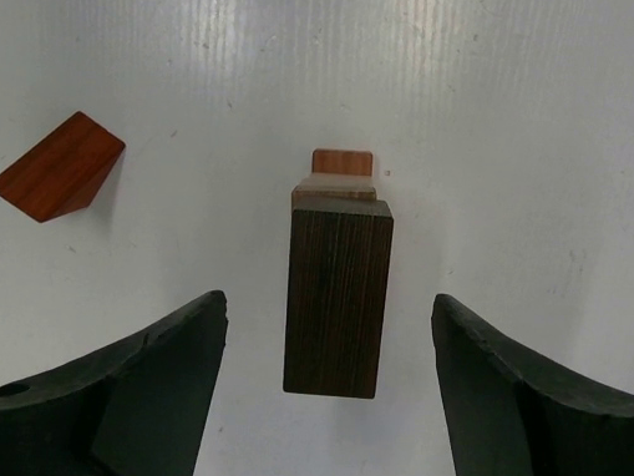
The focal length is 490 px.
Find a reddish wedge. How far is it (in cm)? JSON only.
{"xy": [57, 168], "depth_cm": 23.4}
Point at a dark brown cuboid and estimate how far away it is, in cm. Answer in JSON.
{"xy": [338, 299], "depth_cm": 14.8}
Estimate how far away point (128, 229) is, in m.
0.267
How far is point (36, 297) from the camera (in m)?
0.279
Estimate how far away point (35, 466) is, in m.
0.060
